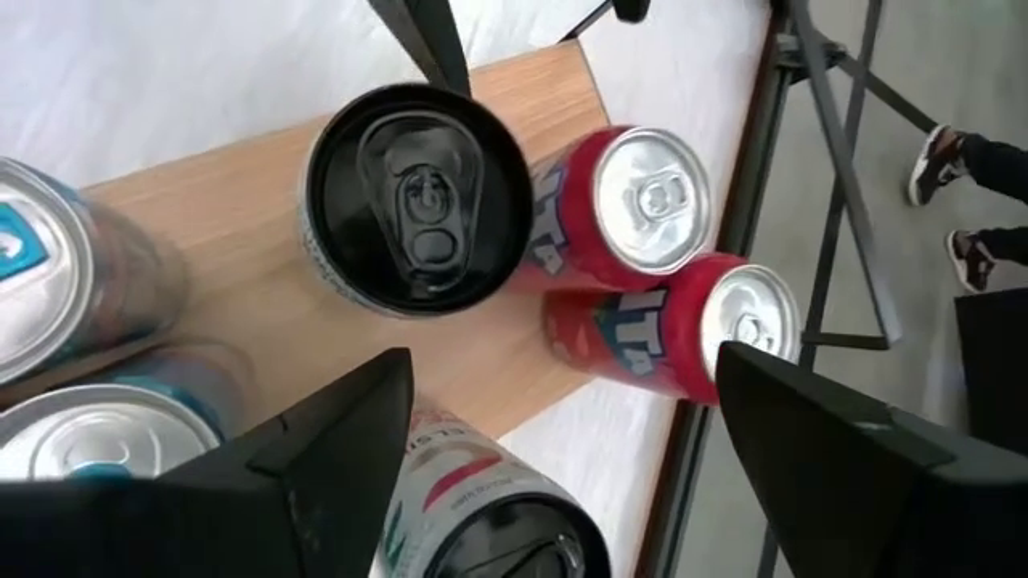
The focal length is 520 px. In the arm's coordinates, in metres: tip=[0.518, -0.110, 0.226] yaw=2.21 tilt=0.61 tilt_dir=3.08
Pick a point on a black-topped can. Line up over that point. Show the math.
Black-topped can: at (415, 183)
Spot straight below the gripper: (378, 352)
Error right in the picture ≈ -0.027 m (measured parallel to the ground, though from here the point appears right of the landing spot)
Error up in the picture ≈ 0.044 m
Picture right, in the arm's axes = (cos(yaw), sin(yaw)) = (cos(2.21), sin(2.21)) = (-0.597, 0.803)
Picture up, in the arm's axes = (-sin(yaw), cos(yaw)) = (-0.803, -0.597)
Move = error right × picture right + error up × picture up = -0.027 × (-0.597, 0.803) + 0.044 × (-0.803, -0.597) = (-0.019, -0.048) m
New position = tip + move = (0.518, -0.110) + (-0.019, -0.048) = (0.499, -0.158) m
Length of the move = √((-0.019)² + (-0.048)²) = 0.052 m
Lined up to begin with (within 0.02 m)? 0.052 ≥ 0.02, so no
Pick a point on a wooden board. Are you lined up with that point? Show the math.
Wooden board: at (216, 199)
Spot straight below the gripper: (378, 352)
Error right in the picture ≈ -0.084 m
Error up in the picture ≈ 0.071 m
Picture right, in the arm's axes = (cos(yaw), sin(yaw)) = (cos(2.21), sin(2.21)) = (-0.597, 0.803)
Picture up, in the arm's axes = (-sin(yaw), cos(yaw)) = (-0.803, -0.597)
Move = error right × picture right + error up × picture up = -0.084 × (-0.597, 0.803) + 0.071 × (-0.803, -0.597) = (-0.007, -0.110) m
New position = tip + move = (0.518, -0.110) + (-0.007, -0.110) = (0.511, -0.220) m
Length of the move = √((-0.007)² + (-0.110)²) = 0.110 m
Lined up (within 0.02 m)? 0.110 ≥ 0.02, so no
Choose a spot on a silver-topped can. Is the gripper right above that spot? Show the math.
Silver-topped can: at (90, 431)
Spot straight below the gripper: (378, 352)
Error right in the picture ≈ -0.093 m
Error up in the picture ≈ -0.012 m
Picture right, in the arm's axes = (cos(yaw), sin(yaw)) = (cos(2.21), sin(2.21)) = (-0.597, 0.803)
Picture up, in the arm's axes = (-sin(yaw), cos(yaw)) = (-0.803, -0.597)
Move = error right × picture right + error up × picture up = -0.093 × (-0.597, 0.803) + (-0.012) × (-0.803, -0.597) = (0.065, -0.068) m
New position = tip + move = (0.518, -0.110) + (0.065, -0.068) = (0.583, -0.178) m
Length of the move = √(0.065² + (-0.068)²) = 0.094 m
Lined up (within 0.02 m)? 0.094 ≥ 0.02, so no
